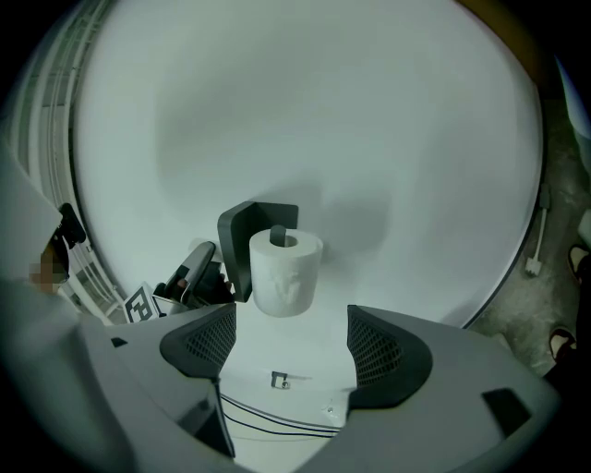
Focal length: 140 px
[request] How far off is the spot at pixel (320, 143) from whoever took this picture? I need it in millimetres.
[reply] about 184 mm
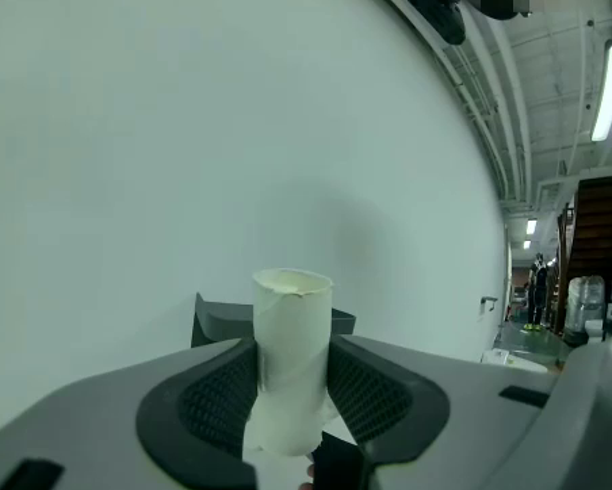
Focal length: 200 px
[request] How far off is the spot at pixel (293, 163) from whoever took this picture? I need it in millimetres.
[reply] about 291 mm
